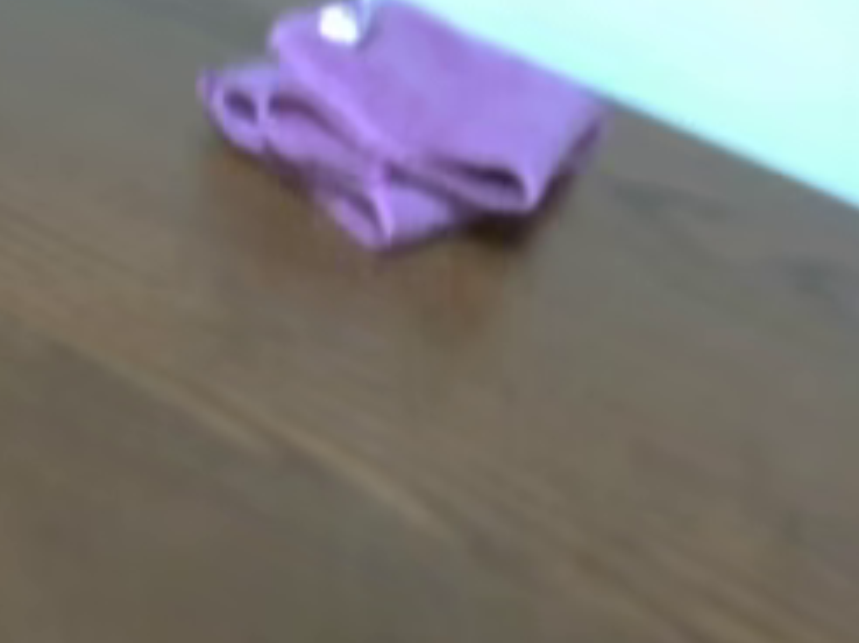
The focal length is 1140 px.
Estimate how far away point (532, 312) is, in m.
0.425
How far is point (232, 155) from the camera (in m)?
0.444
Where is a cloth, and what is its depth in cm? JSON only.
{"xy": [403, 117], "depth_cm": 42.8}
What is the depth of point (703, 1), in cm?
55.8
